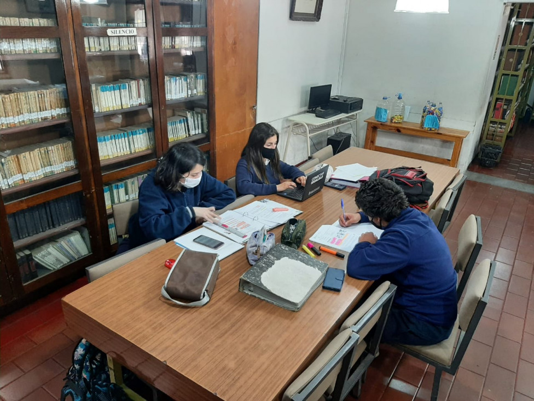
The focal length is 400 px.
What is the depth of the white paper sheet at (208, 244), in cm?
199.5
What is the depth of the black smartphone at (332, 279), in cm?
174.9
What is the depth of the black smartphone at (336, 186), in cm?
284.8
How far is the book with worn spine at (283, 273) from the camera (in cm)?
167.0
